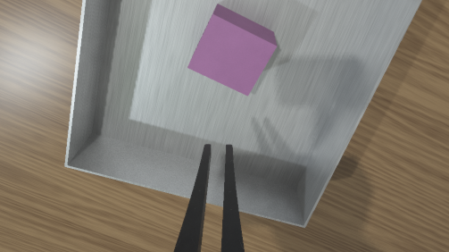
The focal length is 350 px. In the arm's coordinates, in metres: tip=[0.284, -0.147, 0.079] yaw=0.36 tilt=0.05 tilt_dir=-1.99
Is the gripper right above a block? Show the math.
Block: pixel (233, 50)
Going straight down, the gripper lands at: (230, 63)
Gap right in the image ≈ 0.002 m
Gap up in the image ≈ 0.012 m
Image right, in the arm's axes = (cos(yaw), sin(yaw)) = (cos(0.36), sin(0.36)) = (0.936, 0.352)
Image up, in the arm's axes = (-sin(yaw), cos(yaw)) = (-0.352, 0.936)
Move = gap right · image right + gap up · image up = 0.002 · (0.936, 0.352) + 0.012 · (-0.352, 0.936) = (-0.002, 0.012) m
New position = tip + move = (0.284, -0.147) + (-0.002, 0.012) = (0.282, -0.135) m
Length of the move = √((-0.002)² + 0.012²) = 0.012 m
Lined up (within 0.02 m)? 0.012 < 0.02, so yes
